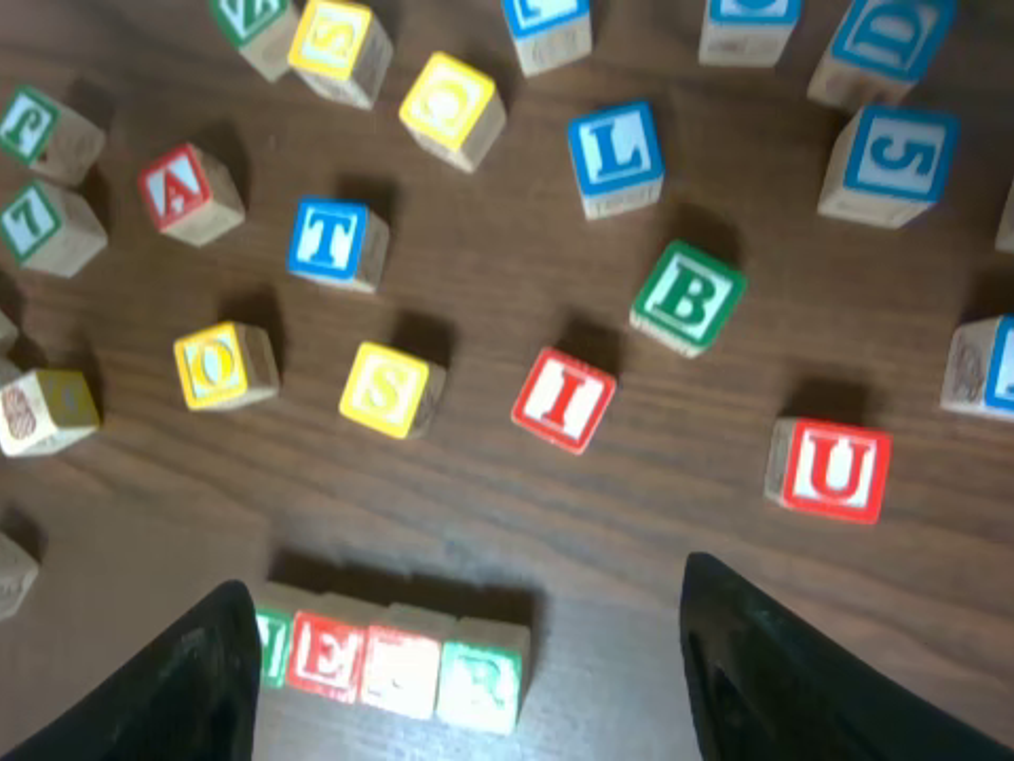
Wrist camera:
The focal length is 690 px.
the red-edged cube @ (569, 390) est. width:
3 cm
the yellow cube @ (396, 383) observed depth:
27 cm
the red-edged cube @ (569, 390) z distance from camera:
25 cm
